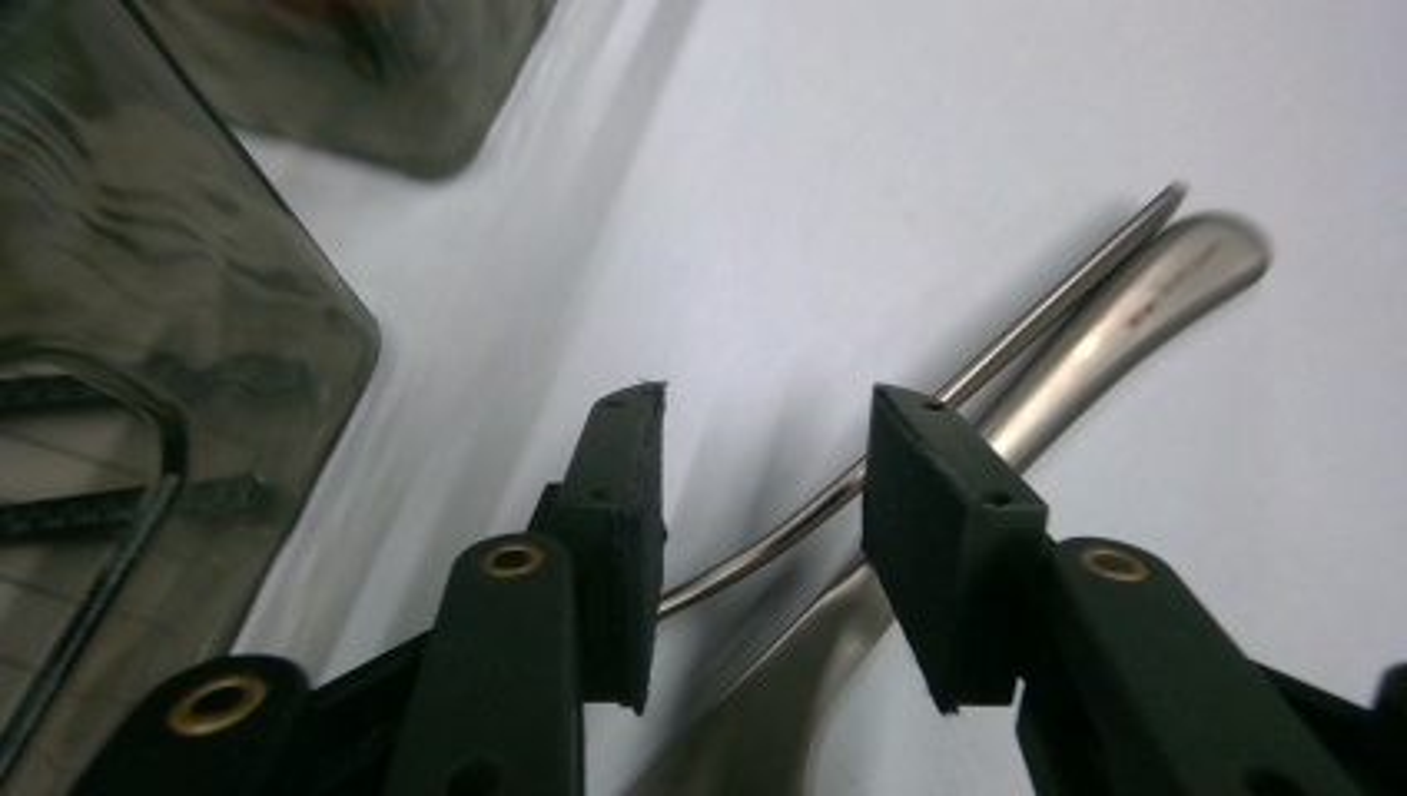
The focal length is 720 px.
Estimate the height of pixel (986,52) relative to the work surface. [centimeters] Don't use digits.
Zero centimetres

